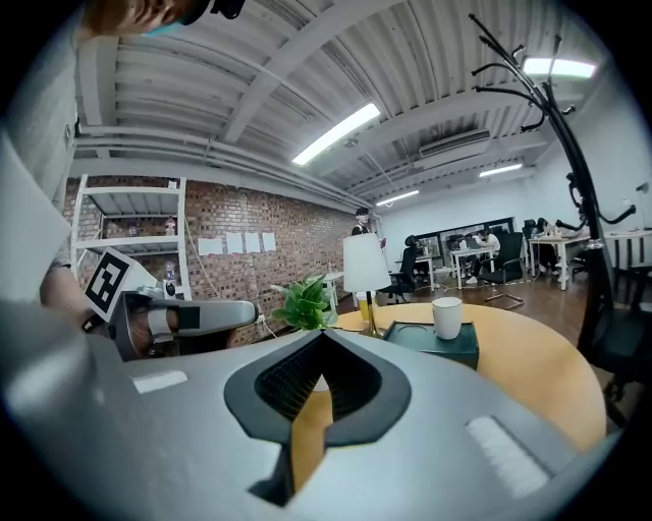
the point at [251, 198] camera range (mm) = 2232
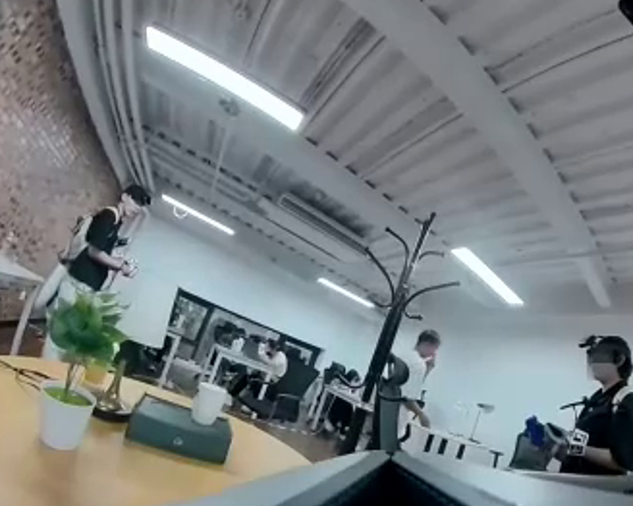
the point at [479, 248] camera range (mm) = 3258
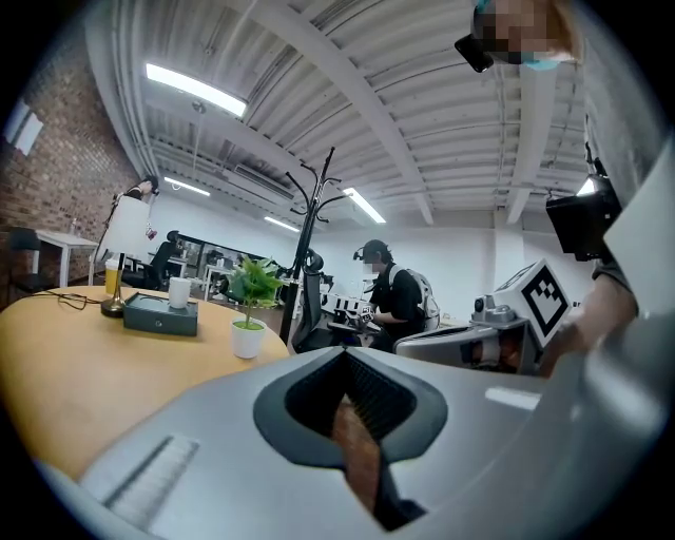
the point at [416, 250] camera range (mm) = 3339
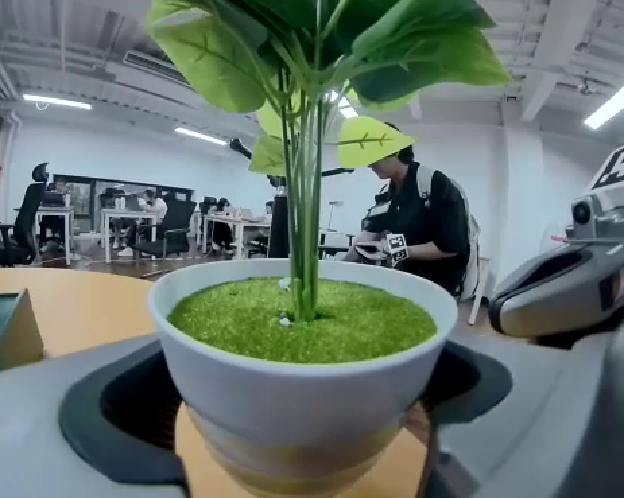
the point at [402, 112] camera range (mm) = 2766
